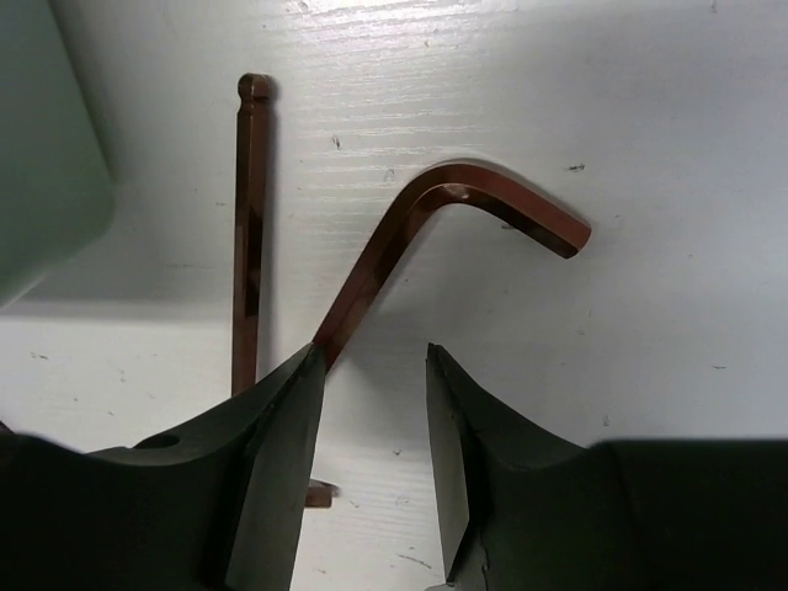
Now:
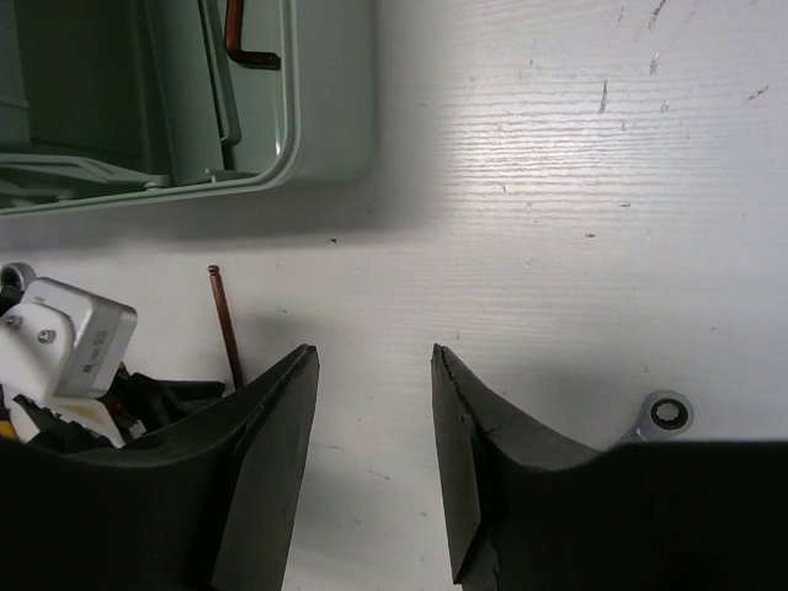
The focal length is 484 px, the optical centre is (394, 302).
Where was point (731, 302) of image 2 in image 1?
[752, 329]
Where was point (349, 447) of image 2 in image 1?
hidden
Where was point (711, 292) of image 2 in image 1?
[718, 315]
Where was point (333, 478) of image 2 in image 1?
hidden
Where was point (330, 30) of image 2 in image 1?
out of view
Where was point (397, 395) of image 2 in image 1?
hidden
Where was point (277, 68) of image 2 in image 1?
out of view
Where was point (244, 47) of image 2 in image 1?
out of view
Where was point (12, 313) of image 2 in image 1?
moved
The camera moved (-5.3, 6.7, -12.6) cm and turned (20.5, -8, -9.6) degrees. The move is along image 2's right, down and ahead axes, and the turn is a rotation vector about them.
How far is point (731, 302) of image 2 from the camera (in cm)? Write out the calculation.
Match in image 1: (752, 329)
Lens distortion: small
Corrected for the turn = (752, 329) rotated by (-20.5, 8, 9.6) degrees = (897, 617)
Shift in y = 617 - 302 = 315 px
Pixels from centre = 617 - 302 = 315 px
Depth = (focal length * move down - pixels from centre * move ahead) / shift = (484 * 6.7 - 315 * (-12.6)) / 315 = (3242.8 - (-3969)) / 315 = 7211.8 / 315 = 22.9 cm
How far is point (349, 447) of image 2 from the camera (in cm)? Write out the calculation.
Match in image 1: hidden, so can't triangulate
Estimated depth: about 32.2 cm
